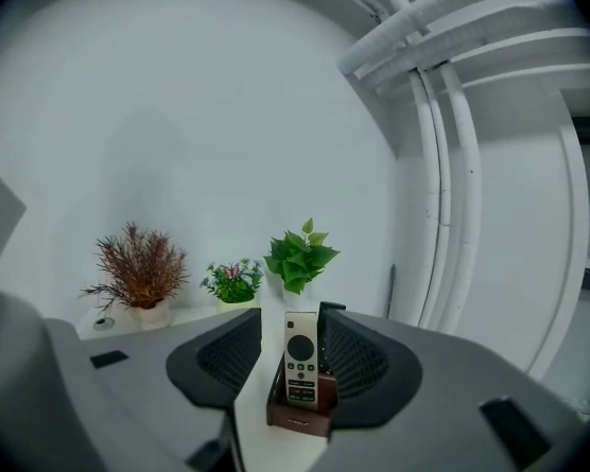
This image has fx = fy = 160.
> Can you see the slim white remote control? Return a boolean.
true
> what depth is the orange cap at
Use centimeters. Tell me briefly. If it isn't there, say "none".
none
